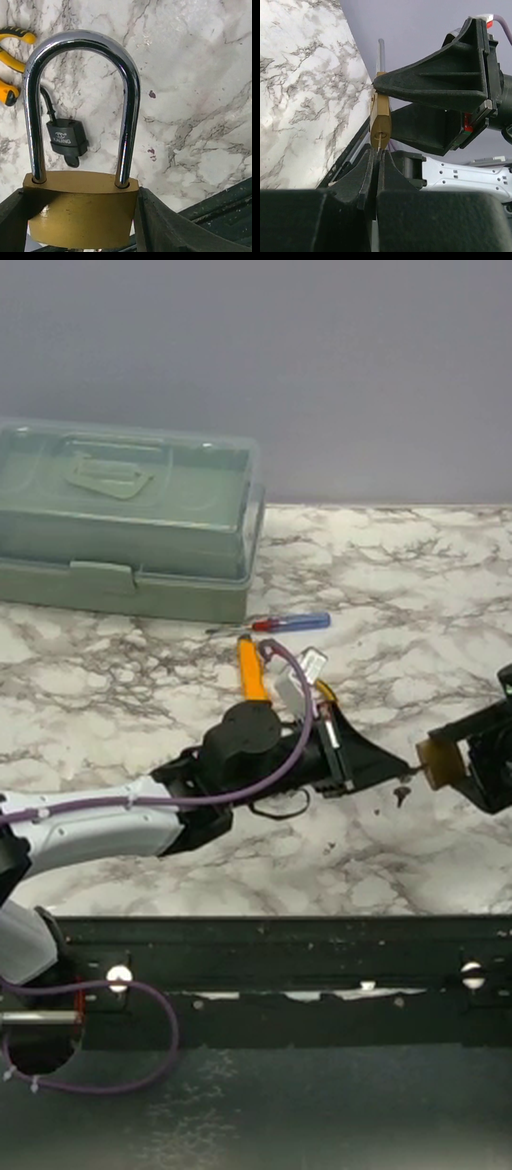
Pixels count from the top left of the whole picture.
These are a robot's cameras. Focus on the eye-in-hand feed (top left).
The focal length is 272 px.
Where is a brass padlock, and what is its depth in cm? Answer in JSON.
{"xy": [82, 209], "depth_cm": 13.2}
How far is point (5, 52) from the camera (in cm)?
37.4
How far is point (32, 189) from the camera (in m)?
0.130
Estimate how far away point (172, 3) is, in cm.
23.1
